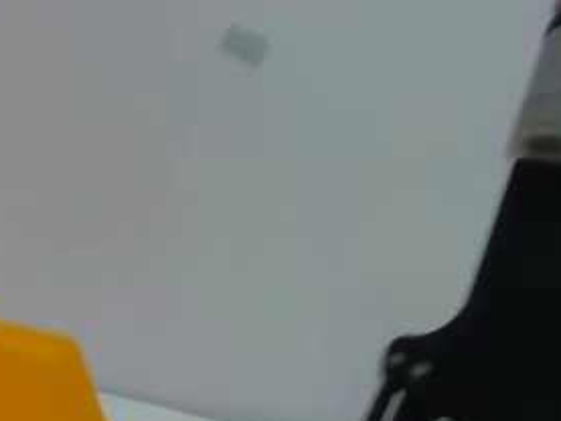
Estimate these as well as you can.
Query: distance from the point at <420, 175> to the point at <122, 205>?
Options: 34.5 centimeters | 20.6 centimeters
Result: 20.6 centimeters
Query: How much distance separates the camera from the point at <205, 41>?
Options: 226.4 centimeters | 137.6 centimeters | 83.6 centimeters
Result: 83.6 centimeters
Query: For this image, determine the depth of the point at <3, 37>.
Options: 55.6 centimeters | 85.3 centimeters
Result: 85.3 centimeters
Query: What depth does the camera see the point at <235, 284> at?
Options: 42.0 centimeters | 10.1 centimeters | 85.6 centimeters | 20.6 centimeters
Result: 85.6 centimeters
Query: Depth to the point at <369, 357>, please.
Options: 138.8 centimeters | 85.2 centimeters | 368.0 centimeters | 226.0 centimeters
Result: 85.2 centimeters
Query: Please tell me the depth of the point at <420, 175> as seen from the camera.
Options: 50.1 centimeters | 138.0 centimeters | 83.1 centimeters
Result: 83.1 centimeters
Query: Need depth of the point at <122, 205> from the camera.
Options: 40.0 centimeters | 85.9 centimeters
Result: 85.9 centimeters
